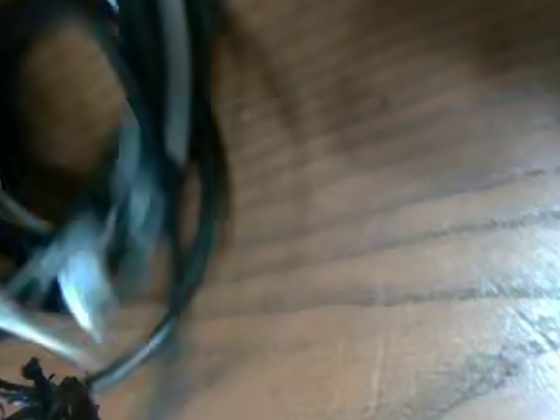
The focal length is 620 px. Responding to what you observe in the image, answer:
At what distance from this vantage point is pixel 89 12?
0.556 feet

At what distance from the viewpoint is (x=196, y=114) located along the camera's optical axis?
0.160 m

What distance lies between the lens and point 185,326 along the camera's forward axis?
0.188 m

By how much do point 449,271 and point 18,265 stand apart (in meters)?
0.132

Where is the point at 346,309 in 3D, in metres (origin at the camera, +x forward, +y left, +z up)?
(0.152, -0.017, -0.024)

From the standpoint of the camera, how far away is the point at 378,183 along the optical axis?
13.5 centimetres

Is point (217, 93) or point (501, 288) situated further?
point (217, 93)

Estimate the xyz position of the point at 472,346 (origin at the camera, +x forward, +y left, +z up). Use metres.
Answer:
(0.134, -0.043, -0.030)

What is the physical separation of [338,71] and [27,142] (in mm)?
112

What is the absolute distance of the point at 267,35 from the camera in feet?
0.460

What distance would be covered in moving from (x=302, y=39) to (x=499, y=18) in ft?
0.144

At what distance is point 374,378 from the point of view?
0.153m

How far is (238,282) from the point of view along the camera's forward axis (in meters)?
0.170

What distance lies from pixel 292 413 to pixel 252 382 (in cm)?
1.4

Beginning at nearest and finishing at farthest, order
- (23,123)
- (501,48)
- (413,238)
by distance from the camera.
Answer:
1. (501,48)
2. (413,238)
3. (23,123)

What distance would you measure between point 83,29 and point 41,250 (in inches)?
2.63

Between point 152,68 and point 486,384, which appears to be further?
point 152,68

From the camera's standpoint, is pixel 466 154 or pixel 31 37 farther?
pixel 31 37

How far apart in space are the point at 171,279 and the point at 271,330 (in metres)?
0.034

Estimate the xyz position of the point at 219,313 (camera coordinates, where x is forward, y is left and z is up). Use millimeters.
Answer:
(178, 16, -28)

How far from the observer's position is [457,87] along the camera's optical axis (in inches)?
4.64

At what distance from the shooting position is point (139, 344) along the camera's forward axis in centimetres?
20.2

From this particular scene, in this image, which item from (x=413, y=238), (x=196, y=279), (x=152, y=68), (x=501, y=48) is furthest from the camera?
(x=196, y=279)
